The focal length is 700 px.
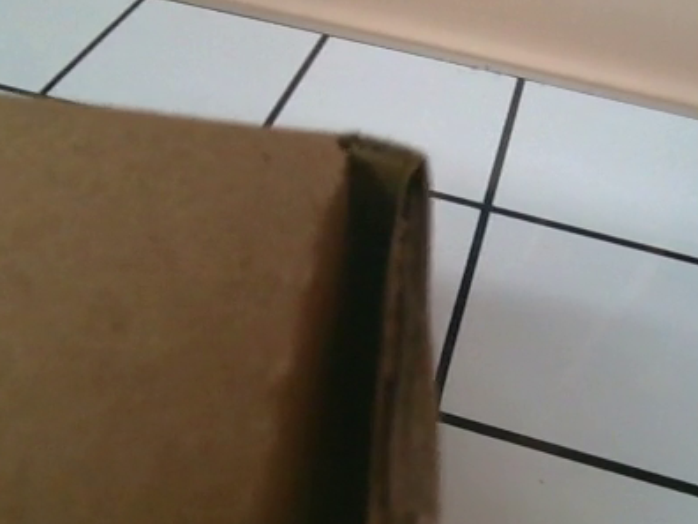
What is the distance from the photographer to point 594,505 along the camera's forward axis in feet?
0.636

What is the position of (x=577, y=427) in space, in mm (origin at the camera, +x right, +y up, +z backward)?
(71, -51, -212)

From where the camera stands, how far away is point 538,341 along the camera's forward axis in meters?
0.234

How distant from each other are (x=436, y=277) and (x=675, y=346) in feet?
0.282

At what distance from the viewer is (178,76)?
328mm

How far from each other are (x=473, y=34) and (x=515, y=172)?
10.7 cm

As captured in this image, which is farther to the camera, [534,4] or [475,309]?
[534,4]

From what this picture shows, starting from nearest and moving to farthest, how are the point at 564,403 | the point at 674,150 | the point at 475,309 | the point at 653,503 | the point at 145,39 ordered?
the point at 653,503 → the point at 564,403 → the point at 475,309 → the point at 674,150 → the point at 145,39

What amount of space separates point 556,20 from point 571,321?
185mm

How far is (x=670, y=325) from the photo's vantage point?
0.795 ft

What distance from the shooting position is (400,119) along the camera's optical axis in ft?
1.038

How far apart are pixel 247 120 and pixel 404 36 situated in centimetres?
11.2

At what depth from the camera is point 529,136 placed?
31.3 cm

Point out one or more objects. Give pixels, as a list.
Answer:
- doubled-over wall [385,424]

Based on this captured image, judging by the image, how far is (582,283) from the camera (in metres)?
0.254

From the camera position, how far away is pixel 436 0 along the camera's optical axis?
1.216 ft

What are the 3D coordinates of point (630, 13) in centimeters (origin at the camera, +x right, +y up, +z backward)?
(13.6, 11.9, -34.4)

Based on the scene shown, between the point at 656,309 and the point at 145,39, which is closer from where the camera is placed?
the point at 656,309
